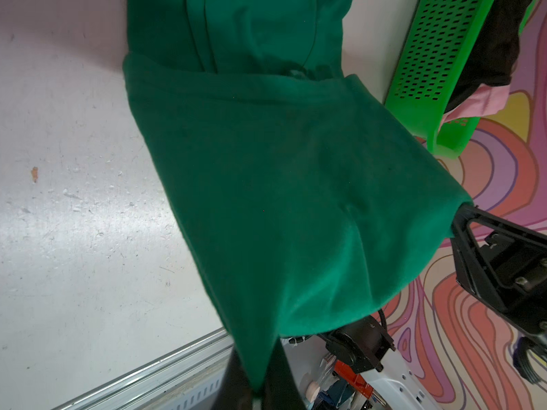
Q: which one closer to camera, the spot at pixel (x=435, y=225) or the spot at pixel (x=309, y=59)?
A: spot at pixel (x=435, y=225)
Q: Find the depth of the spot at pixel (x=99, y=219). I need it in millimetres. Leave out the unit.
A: 172
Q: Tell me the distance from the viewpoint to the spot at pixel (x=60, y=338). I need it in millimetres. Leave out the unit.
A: 184
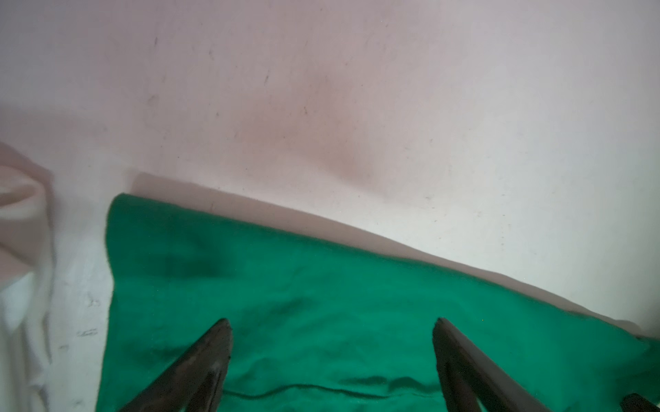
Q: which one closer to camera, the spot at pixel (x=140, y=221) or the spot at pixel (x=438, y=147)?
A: spot at pixel (x=140, y=221)
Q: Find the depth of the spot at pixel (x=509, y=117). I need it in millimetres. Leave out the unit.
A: 150
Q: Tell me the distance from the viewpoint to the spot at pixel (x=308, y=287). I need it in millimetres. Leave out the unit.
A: 135
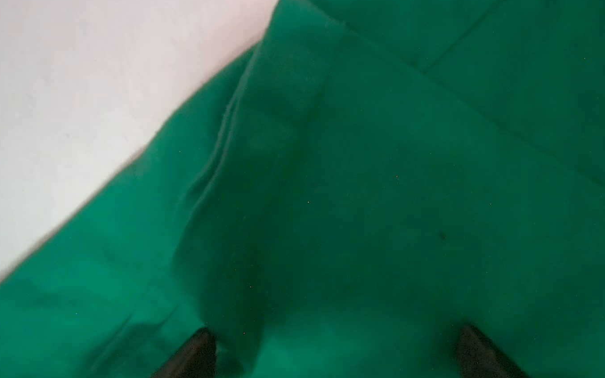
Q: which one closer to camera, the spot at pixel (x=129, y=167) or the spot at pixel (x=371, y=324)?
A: spot at pixel (x=371, y=324)
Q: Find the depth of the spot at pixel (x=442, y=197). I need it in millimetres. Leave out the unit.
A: 93
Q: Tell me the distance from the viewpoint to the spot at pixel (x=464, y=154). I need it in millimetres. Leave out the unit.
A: 91
